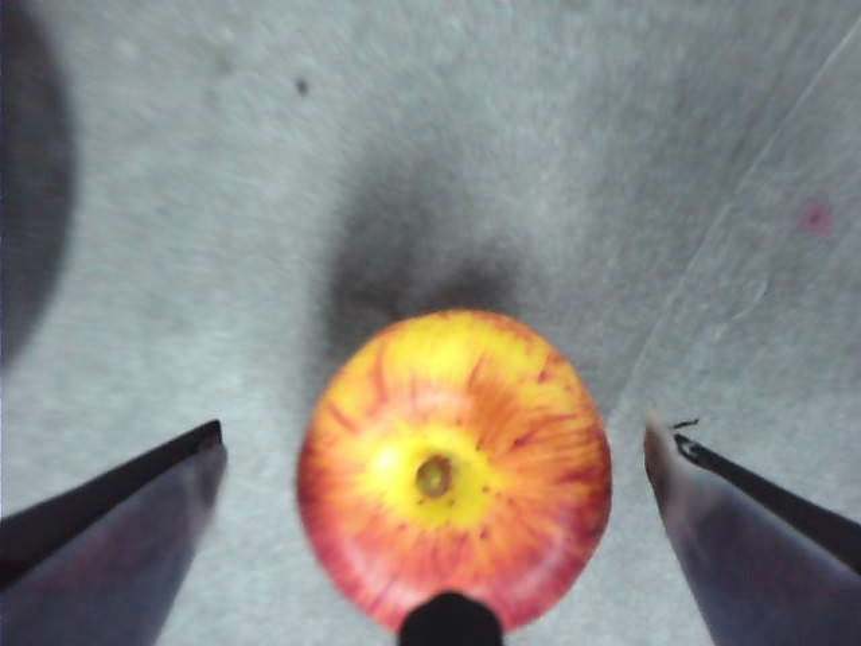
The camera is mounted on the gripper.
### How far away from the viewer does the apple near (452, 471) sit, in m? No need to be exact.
0.12 m

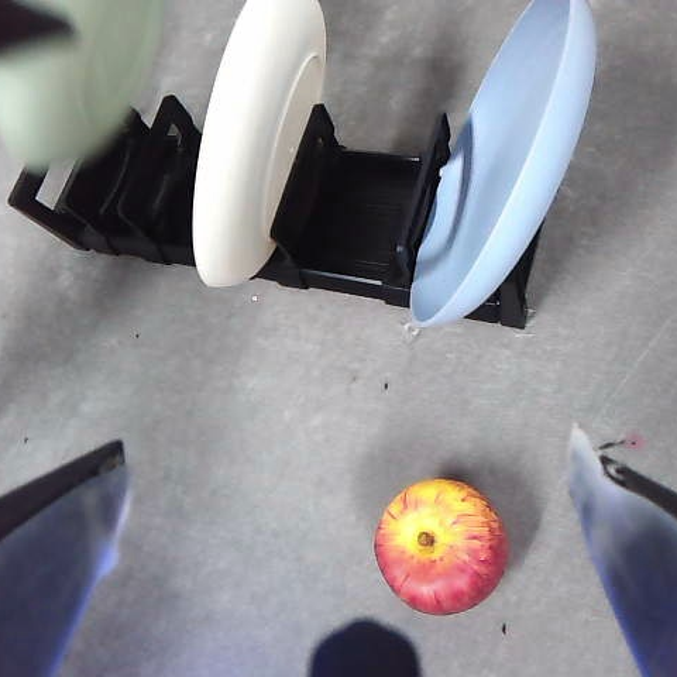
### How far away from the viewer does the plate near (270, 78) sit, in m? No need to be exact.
0.33 m

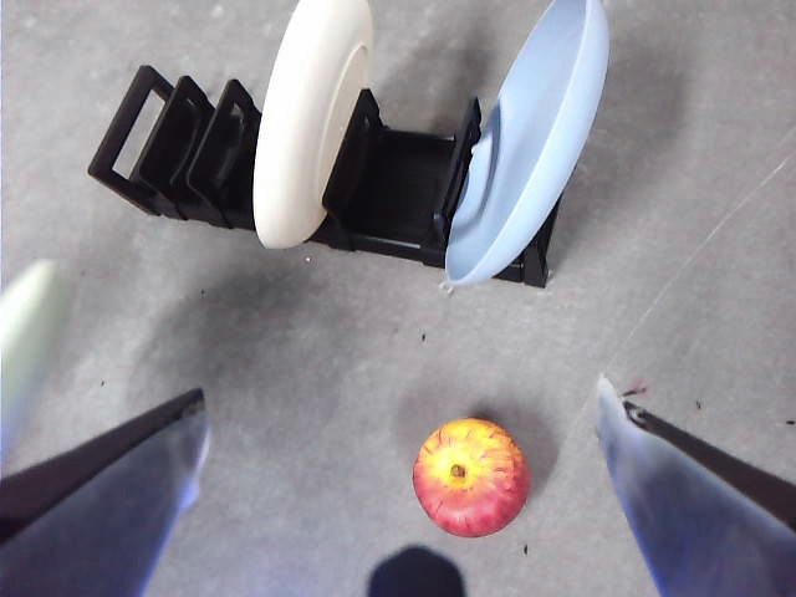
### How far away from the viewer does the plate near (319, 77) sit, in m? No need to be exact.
0.33 m

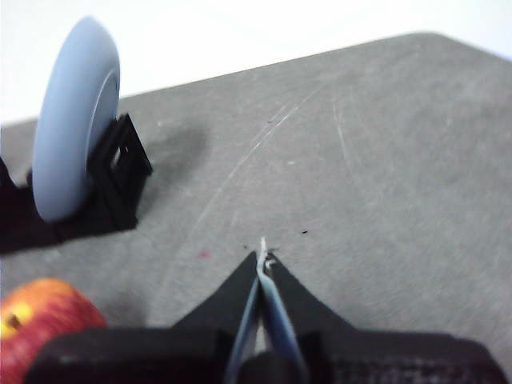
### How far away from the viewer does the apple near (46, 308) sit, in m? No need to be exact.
0.21 m

